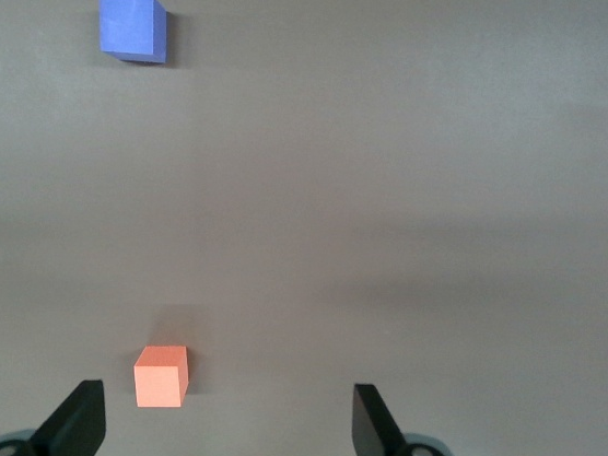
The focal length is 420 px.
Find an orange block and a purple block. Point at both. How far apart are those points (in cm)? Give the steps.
Orange block: pixel (162, 375), depth ≈ 56.8 cm
Purple block: pixel (133, 26), depth ≈ 46.0 cm
Offset in the image plane ≈ 41.7 cm
Depth offset = 56.8 − 46.0 = 10.8 cm
Total distance = √(offset in the image plane² + depth offset²) = √(41.7² + 10.8²) = 43.1 cm
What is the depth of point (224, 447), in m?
0.662
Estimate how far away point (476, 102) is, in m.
0.531
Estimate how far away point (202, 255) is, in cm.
58.4
